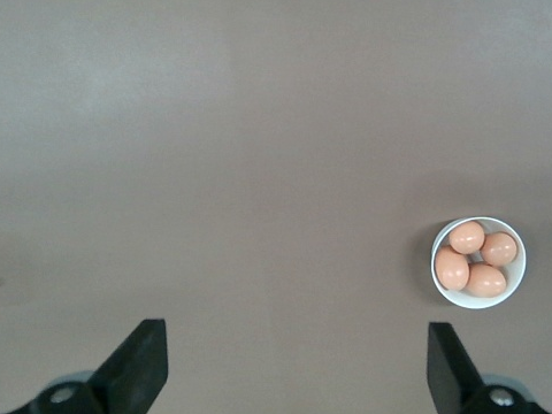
Tell the distance of the fingers tips to the orange-brown egg at pixel <451, 265>. Answer in inches. Just the number. 16.5
